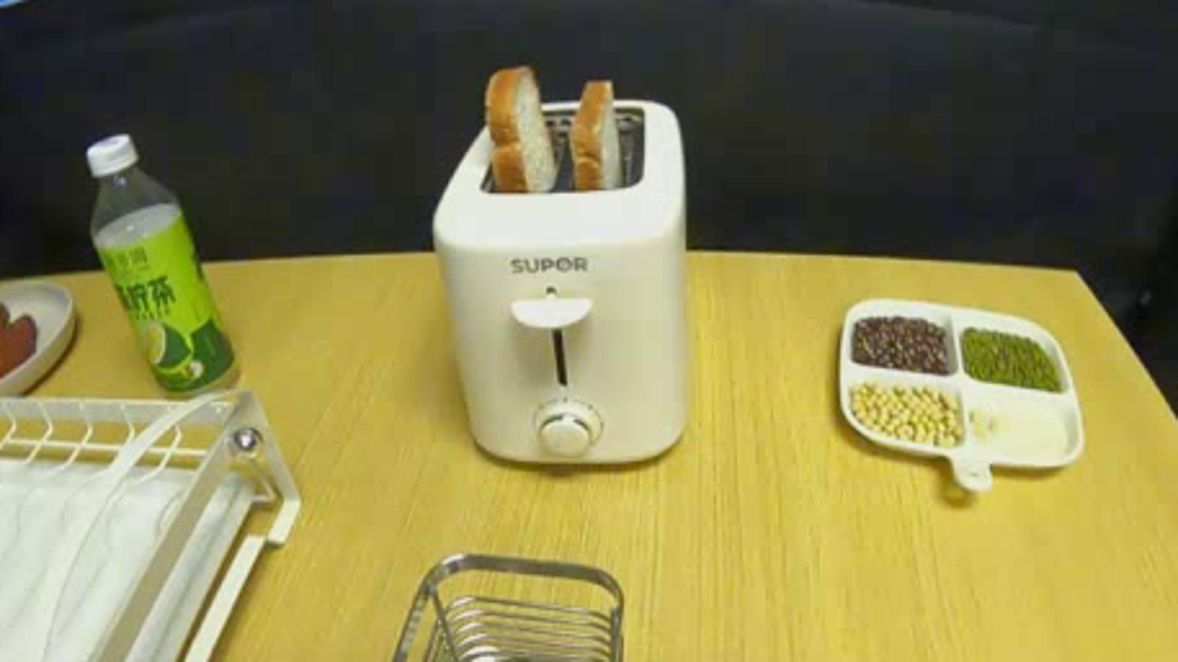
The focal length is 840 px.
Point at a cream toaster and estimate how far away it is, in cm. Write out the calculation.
Position in the image: (555, 258)
Opposite edges: (445, 283), (685, 279)
Size in pixels = √((685 - 445)² + (283 - 279)²) = 240 px
Actual size ≈ 11.2 cm
Depth = focal length × actual size / size in pixels = 840 × 11.2 / 240 = 39.2 cm
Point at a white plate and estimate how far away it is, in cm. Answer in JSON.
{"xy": [29, 297], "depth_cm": 65.8}
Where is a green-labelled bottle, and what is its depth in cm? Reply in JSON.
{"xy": [143, 238], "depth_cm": 45.0}
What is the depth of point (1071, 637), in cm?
33.1
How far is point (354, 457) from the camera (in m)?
0.48
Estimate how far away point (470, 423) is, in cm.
46.4
